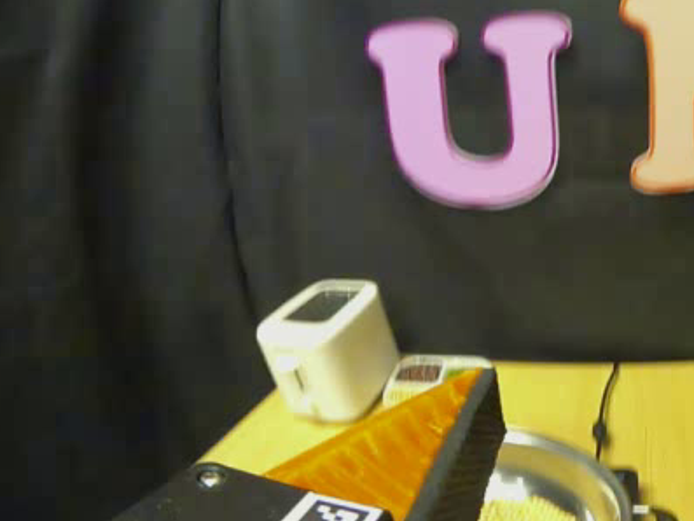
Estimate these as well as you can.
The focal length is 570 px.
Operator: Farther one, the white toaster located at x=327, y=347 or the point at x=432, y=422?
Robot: white toaster located at x=327, y=347
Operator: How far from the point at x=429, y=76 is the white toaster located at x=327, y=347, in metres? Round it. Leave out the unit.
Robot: 0.43
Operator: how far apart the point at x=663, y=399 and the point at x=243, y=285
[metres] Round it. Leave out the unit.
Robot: 0.68
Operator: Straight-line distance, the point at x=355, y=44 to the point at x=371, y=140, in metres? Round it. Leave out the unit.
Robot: 0.16
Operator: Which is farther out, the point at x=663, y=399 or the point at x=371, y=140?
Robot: point at x=371, y=140
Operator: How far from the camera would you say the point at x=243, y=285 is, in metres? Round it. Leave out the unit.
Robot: 0.96
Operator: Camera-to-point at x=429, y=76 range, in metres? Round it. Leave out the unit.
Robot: 0.73
